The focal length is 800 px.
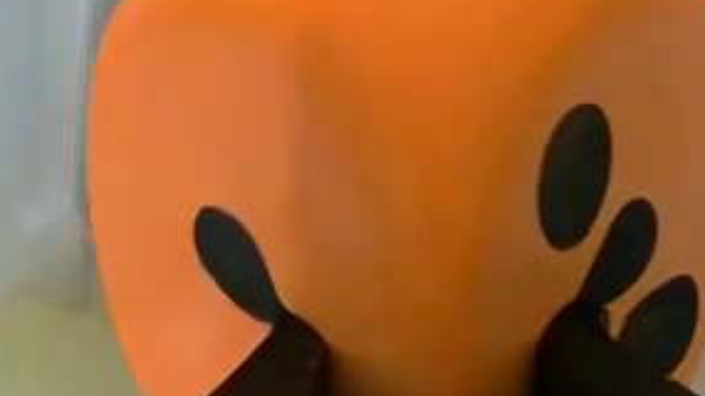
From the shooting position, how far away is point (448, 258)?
0.273ft

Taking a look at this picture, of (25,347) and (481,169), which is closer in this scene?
(481,169)

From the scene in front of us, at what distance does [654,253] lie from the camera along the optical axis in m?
0.108

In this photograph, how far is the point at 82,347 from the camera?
19.4cm

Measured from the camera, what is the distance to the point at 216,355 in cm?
11.1

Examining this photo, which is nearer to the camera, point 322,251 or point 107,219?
point 322,251

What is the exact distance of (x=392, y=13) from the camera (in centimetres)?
8.6

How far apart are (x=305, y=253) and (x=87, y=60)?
0.416 feet

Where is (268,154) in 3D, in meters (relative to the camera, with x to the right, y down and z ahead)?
(-0.010, -0.005, 0.091)

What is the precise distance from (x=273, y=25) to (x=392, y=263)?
2.9cm

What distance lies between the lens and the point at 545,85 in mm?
85

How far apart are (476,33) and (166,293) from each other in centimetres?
5.7

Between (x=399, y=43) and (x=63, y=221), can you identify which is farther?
(x=63, y=221)

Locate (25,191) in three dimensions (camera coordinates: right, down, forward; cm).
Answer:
(-8.2, -0.2, 19.9)

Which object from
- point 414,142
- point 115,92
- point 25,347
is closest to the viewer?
point 414,142

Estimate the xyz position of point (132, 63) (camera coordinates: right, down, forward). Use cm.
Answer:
(-2.9, -1.8, 10.4)

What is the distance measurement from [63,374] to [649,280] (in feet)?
0.456

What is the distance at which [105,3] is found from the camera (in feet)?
0.633

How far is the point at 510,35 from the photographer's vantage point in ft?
0.276

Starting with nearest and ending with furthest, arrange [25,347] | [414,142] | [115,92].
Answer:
[414,142] < [115,92] < [25,347]

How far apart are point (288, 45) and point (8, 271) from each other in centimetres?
14.5

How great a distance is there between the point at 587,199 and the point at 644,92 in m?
0.016

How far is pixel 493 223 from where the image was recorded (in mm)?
84
